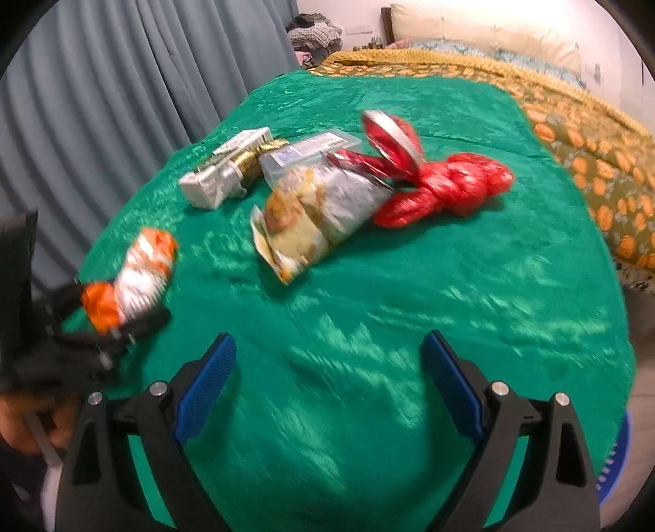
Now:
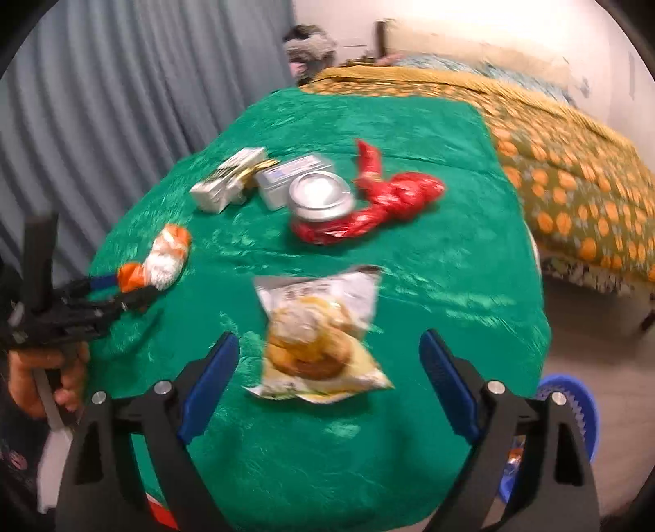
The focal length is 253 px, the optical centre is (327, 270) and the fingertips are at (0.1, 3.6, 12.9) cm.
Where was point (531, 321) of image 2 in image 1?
[621, 355]
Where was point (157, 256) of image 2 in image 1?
[130, 273]
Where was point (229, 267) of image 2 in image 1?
[226, 286]
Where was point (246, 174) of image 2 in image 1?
[247, 158]
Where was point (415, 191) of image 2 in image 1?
[476, 177]
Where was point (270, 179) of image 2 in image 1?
[278, 162]
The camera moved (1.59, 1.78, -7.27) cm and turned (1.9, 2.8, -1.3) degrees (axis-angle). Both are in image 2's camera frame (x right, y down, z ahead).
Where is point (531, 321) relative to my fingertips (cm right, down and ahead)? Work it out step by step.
Same point in image 1: (621, 355)
Lens distortion: too large to triangulate
Depth by eye ≈ 13.9 cm
Right of the camera ≈ 15.1 cm
Down from the camera ≈ 3.7 cm
Offset = (right, down, depth) - fingertips = (15.1, 3.7, 13.9) - (0.1, 3.6, 12.9) = (15.0, 0.1, 1.0) cm
Would closing now pinch that exact spot? no
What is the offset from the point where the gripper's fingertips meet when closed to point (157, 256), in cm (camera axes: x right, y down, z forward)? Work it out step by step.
Same point in image 1: (130, 273)
Lens distortion: too large to triangulate
Depth by eye ≈ 22.0 cm
Right of the camera ≈ -17.7 cm
Down from the camera ≈ -1.4 cm
Offset = (right, down, depth) - fingertips = (-17.7, -1.4, 22.0) - (0.1, 3.6, 12.9) = (-17.8, -5.0, 9.1) cm
Would closing now pinch that exact spot? no
